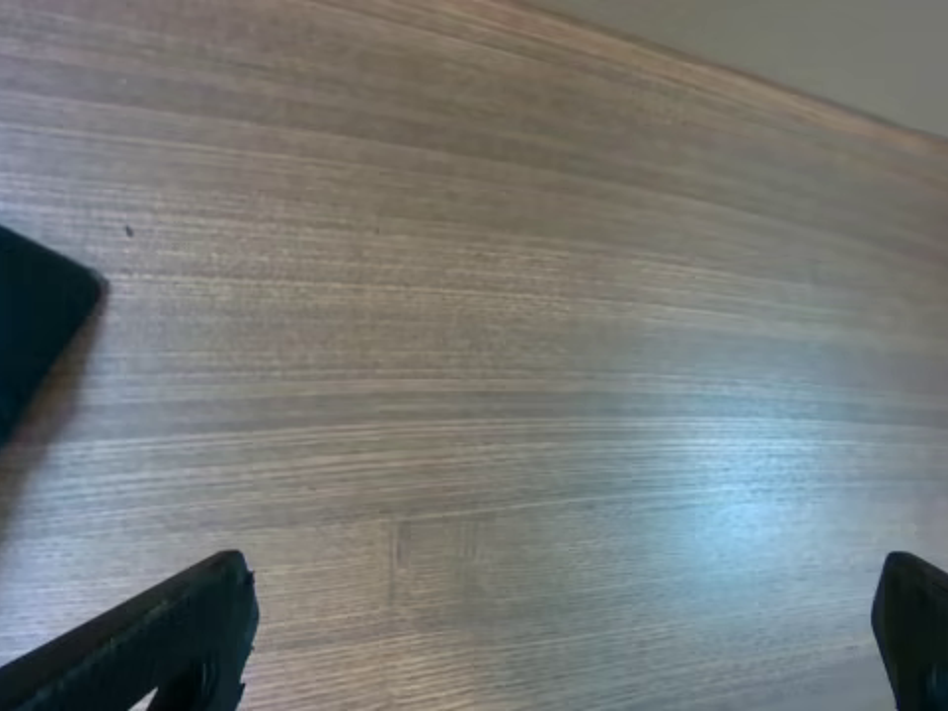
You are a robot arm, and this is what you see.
the black cloth @ (18, 297) distance from fingertips: 25.0 cm.
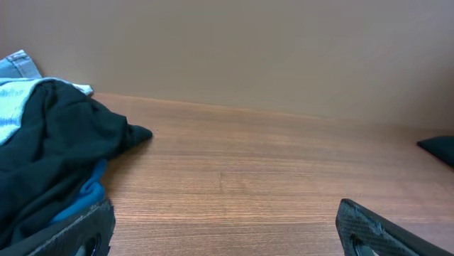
the fabric @ (16, 87) distance from fingertips: 38.6 cm.
